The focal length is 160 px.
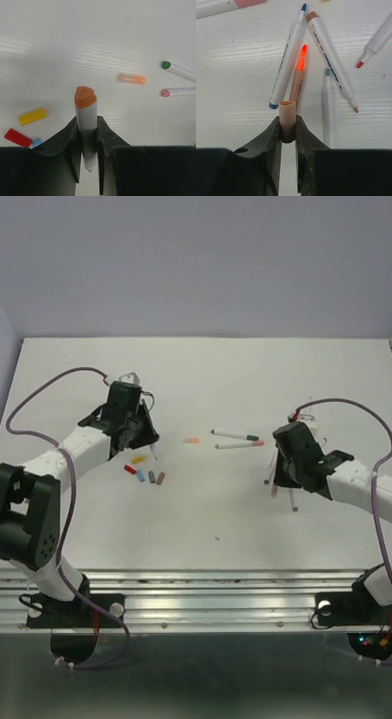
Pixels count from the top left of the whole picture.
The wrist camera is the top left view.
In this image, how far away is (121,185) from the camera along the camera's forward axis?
0.03 metres

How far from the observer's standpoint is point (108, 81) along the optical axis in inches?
8.88

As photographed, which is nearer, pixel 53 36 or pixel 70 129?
pixel 70 129

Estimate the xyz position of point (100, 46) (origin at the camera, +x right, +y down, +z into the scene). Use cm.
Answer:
(0.3, -6.7, 21.1)

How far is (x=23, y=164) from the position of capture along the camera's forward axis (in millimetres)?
35

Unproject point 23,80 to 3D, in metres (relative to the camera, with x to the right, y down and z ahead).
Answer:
(-0.087, -0.020, 0.185)

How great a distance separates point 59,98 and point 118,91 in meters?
0.09

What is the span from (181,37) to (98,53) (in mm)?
144

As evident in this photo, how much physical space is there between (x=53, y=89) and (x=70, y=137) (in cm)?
12.3

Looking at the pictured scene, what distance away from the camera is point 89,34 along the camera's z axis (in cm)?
20.2

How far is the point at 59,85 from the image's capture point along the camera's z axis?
202mm

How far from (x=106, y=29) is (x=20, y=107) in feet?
0.48

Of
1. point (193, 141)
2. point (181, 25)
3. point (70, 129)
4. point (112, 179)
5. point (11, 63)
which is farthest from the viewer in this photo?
point (193, 141)

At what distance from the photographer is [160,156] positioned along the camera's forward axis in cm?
3.2

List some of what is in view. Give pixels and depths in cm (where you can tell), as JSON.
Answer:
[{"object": "red cap", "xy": [17, 137], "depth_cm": 19.1}, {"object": "green pen", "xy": [184, 73], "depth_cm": 27.0}, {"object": "light blue cap", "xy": [37, 142]}, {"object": "orange cap", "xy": [132, 78], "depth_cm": 23.1}, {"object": "pink pen", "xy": [189, 91], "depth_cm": 28.3}, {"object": "orange-ended pen", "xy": [86, 107], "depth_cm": 9.9}]

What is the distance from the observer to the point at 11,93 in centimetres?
18.3

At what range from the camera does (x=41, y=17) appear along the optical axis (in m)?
0.18

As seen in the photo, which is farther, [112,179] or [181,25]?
[181,25]
